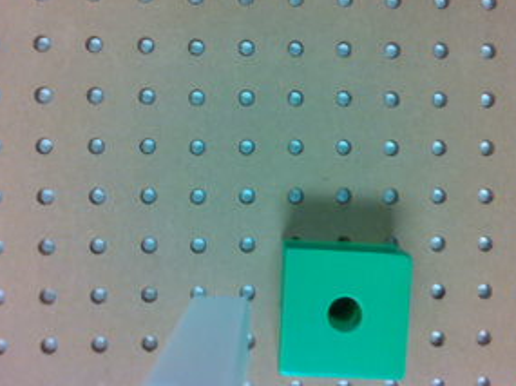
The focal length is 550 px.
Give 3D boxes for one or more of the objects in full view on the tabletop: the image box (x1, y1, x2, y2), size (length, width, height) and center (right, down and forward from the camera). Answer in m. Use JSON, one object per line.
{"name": "green block", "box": [279, 239, 411, 381], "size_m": [0.060, 0.059, 0.032], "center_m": [0.039, 0.053, 0.273]}

